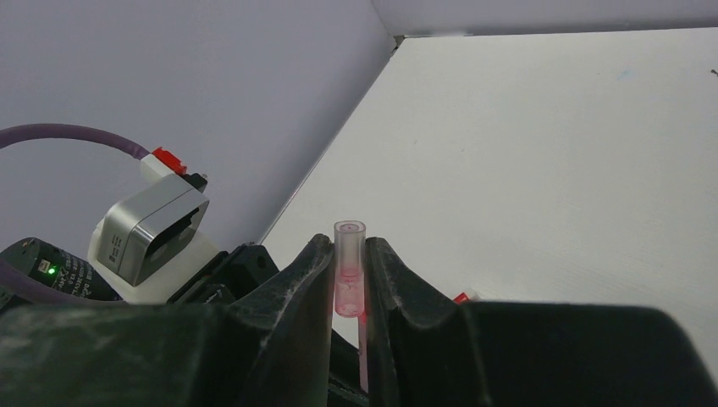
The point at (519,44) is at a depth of 59.5cm.
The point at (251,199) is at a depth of 73.6cm.
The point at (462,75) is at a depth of 63.3cm.
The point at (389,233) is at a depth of 54.7cm.
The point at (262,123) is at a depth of 70.5cm.
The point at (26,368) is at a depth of 3.0cm.
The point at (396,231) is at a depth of 54.3cm.
